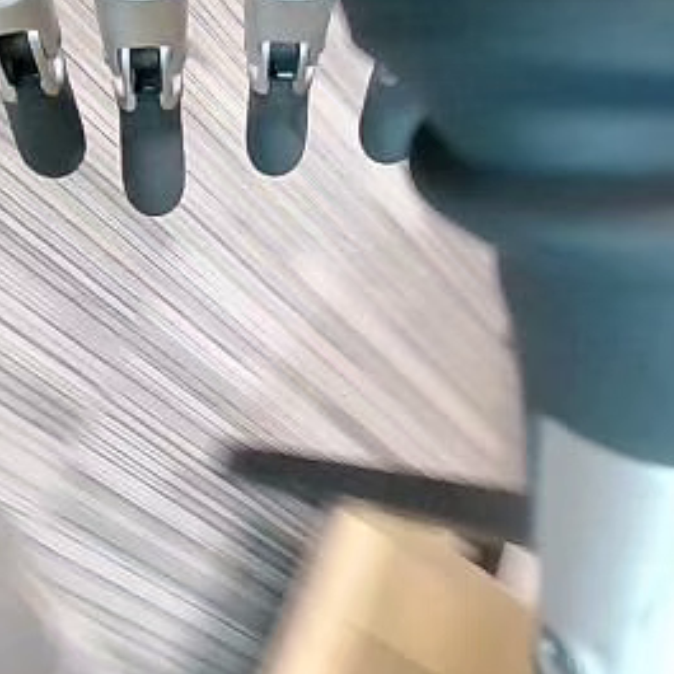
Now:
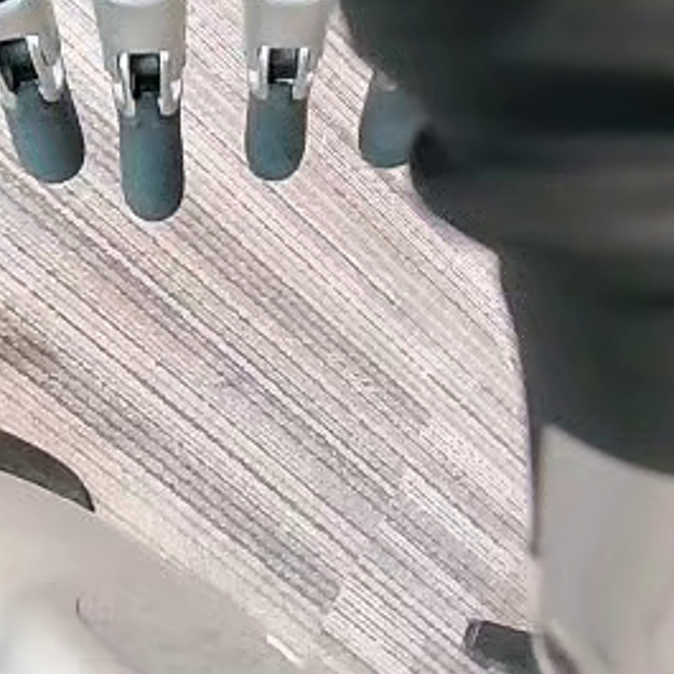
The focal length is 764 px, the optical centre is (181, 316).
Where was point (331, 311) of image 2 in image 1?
hidden
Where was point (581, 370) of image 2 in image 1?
on the gripper
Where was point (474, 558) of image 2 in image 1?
[221, 380]
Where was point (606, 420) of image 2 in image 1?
on the gripper
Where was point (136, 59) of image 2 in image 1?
on the gripper
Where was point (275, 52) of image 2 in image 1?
on the gripper
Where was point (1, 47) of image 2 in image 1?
on the gripper
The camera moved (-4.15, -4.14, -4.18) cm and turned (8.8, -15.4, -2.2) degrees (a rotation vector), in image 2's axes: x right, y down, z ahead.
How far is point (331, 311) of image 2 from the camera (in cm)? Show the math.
Same point in image 1: hidden, so can't triangulate
Depth ~ 52.0 cm
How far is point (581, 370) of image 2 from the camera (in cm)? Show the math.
Same point in image 1: it moves with the camera, so can't triangulate
Depth ~ 6.2 cm
